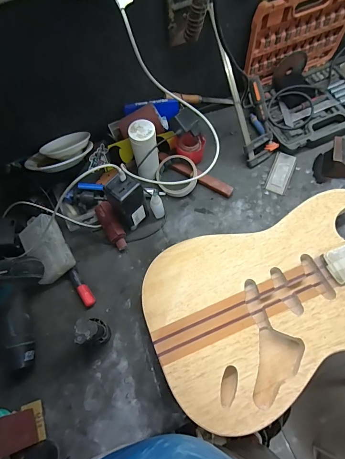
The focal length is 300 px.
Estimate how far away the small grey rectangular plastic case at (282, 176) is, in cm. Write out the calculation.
Opposite edges: (287, 154), (273, 192)
Actual span ≈ 9.1 cm
Span in pixels = sqrt((287 - 273)^2 + (192 - 154)^2) = 40 px
Distance from the camera = focal length * actual span / span in pixels = 300 * 9.1 / 40 = 68.2 cm
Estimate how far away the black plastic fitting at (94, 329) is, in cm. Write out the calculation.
Opposite edges: (73, 331), (110, 331)
Actual span ≈ 6.2 cm
Span in pixels = 110 - 73 = 37 px
Distance from the camera = focal length * actual span / span in pixels = 300 * 6.2 / 37 = 50.3 cm
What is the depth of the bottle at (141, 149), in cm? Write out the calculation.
Opposite edges: (140, 119), (149, 179)
Actual span ≈ 12.5 cm
Span in pixels = sqrt((149 - 140)^2 + (179 - 119)^2) = 61 px
Distance from the camera = focal length * actual span / span in pixels = 300 * 12.5 / 61 = 61.5 cm
